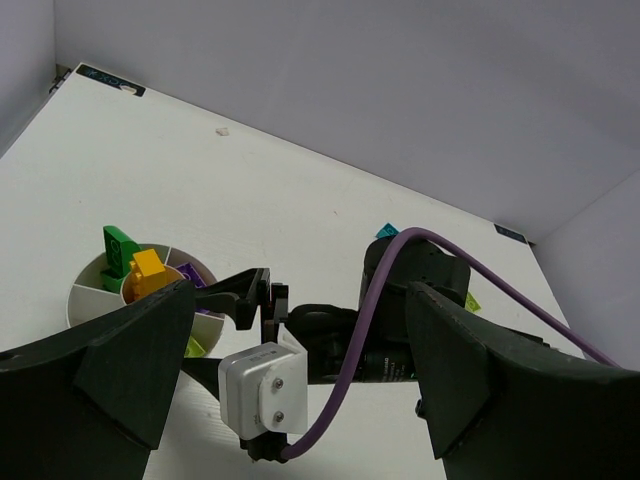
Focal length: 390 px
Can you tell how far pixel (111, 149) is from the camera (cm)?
60.7
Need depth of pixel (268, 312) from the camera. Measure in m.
0.317
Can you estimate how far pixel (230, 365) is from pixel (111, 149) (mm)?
520
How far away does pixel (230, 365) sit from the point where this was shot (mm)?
216
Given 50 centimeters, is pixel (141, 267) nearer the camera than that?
yep
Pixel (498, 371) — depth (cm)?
7.4
